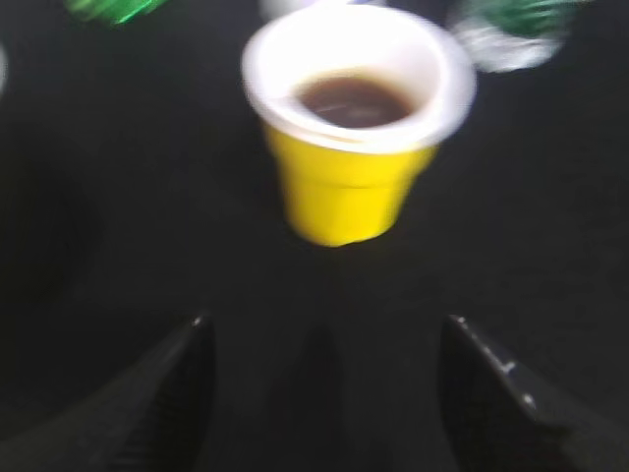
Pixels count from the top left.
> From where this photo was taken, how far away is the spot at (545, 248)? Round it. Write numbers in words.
twenty-two centimetres
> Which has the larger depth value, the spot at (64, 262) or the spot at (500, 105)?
the spot at (500, 105)
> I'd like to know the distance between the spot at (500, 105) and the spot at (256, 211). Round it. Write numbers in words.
fifteen centimetres
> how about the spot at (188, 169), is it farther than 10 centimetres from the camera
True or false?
true
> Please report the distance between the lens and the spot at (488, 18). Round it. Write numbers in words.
twenty-eight centimetres
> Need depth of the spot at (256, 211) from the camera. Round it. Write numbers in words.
twenty-two centimetres
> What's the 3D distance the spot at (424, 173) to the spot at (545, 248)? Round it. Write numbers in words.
six centimetres
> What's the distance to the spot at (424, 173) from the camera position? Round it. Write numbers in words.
twenty-four centimetres
